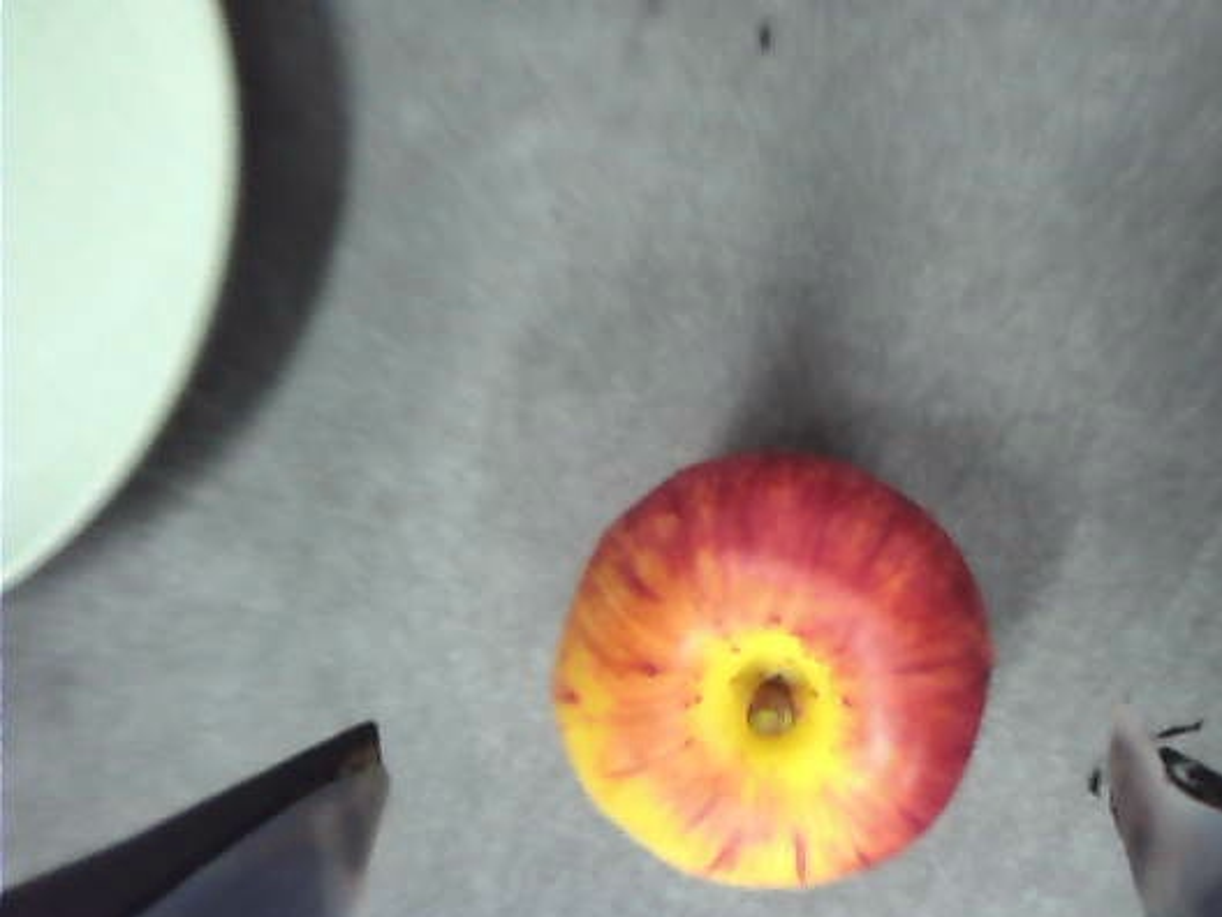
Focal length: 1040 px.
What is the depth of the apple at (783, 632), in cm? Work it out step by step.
True span ≈ 6.8 cm
Edges: (717, 881), (830, 458)
Apparent span = √((830 − 717)² + (881 − 458)²) = 438 px
Distance from the camera = focal length × true span ÷ apparent span = 1040 × 6.8 ÷ 438 = 16.1 cm
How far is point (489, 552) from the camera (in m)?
0.221
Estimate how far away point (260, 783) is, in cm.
10.8
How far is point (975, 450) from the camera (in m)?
0.213
